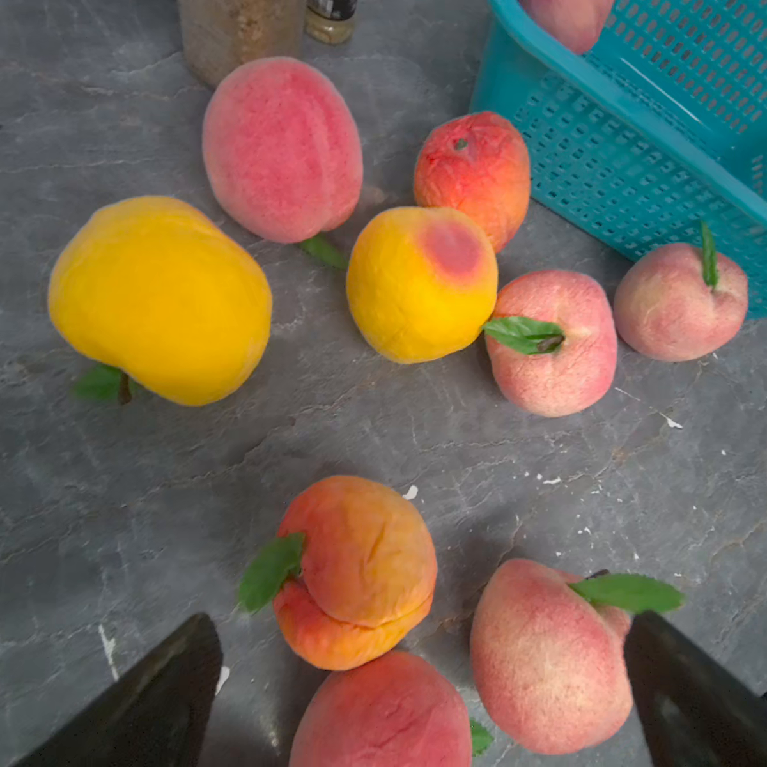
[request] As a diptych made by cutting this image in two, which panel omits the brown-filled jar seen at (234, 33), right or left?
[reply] right
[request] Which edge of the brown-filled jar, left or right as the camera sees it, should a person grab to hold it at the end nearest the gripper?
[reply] right
